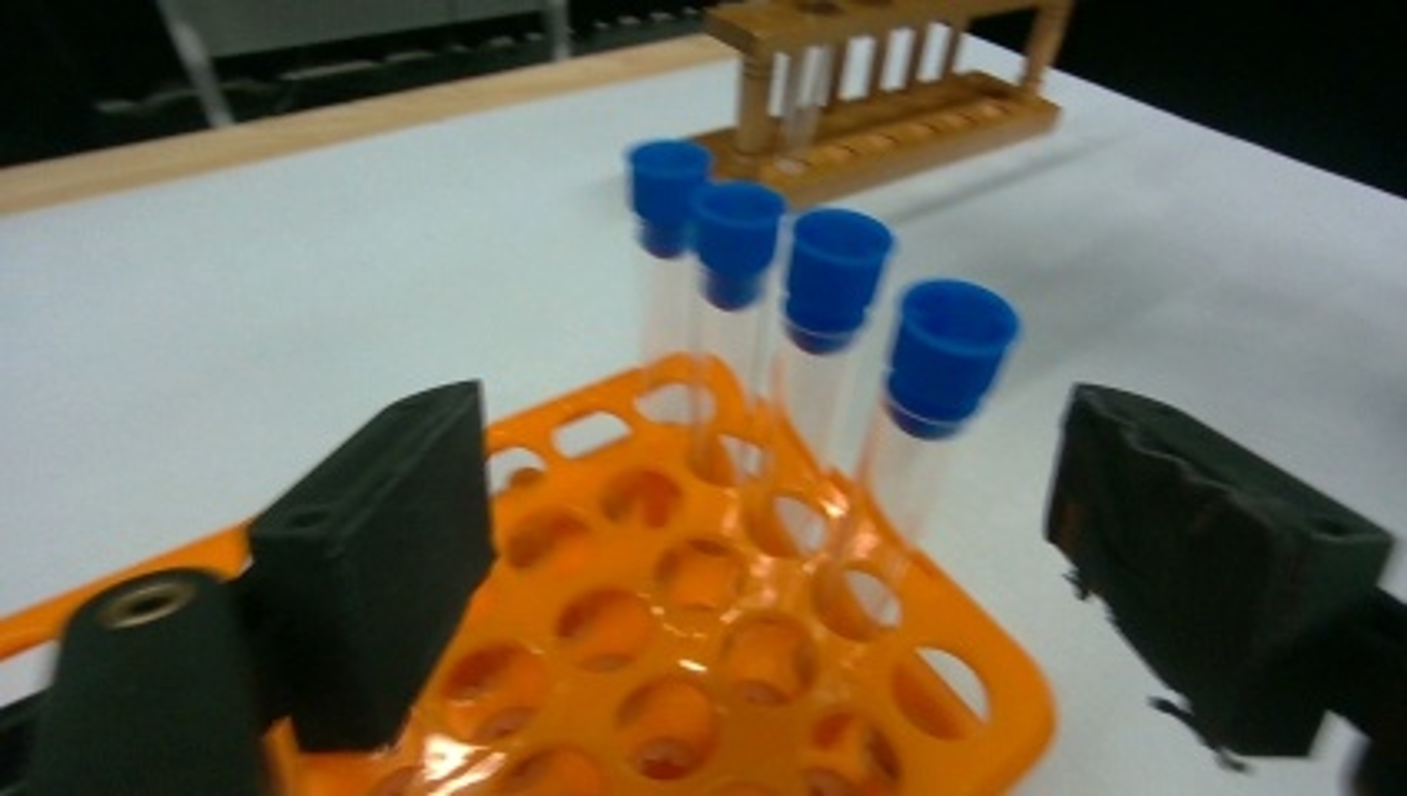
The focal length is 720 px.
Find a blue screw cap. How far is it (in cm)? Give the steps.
Pixel: (960, 323)
Opposite edges: (902, 430), (974, 288)
Apparent size = √((974 - 902)² + (430 - 288)²) = 159 px
Real size ≈ 2.3 cm
Distance from the camera = focal length · real size / apparent size = 720 · 2.3 / 159 = 10.4 cm
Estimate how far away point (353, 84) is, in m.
1.884
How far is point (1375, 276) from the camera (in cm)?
33.6
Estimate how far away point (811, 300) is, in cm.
11.3
